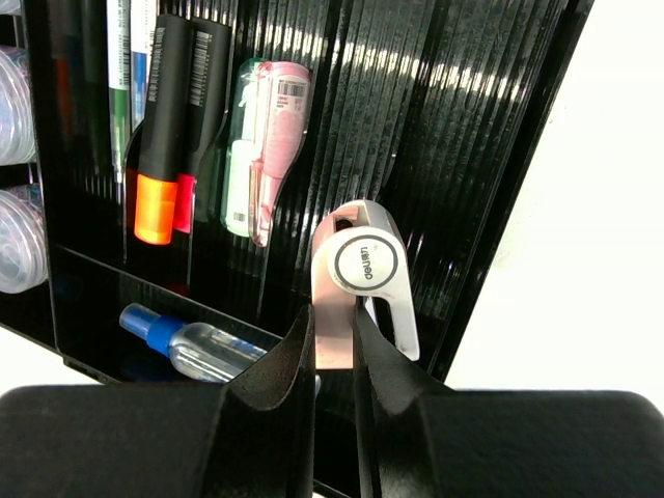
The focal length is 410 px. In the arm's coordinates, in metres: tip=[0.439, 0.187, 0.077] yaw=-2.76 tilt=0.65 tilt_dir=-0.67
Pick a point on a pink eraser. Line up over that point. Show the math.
Pink eraser: pixel (332, 301)
Spot straight below the gripper: (336, 304)
Error right in the image ≈ 0.001 m
Error up in the image ≈ 0.004 m
Image right, in the arm's axes = (cos(yaw), sin(yaw)) = (cos(-2.76), sin(-2.76)) = (-0.928, -0.372)
Image up, in the arm's axes = (-sin(yaw), cos(yaw)) = (0.372, -0.928)
Move = error right × image right + error up × image up = 0.001 × (-0.928, -0.372) + 0.004 × (0.372, -0.928) = (0.001, -0.004) m
New position = tip + move = (0.439, 0.187) + (0.001, -0.004) = (0.440, 0.183) m
Distance to move = √(0.001² + (-0.004)²) = 0.004 m
Lined up before the move (within 0.02 m)? 0.004 < 0.02, so yes
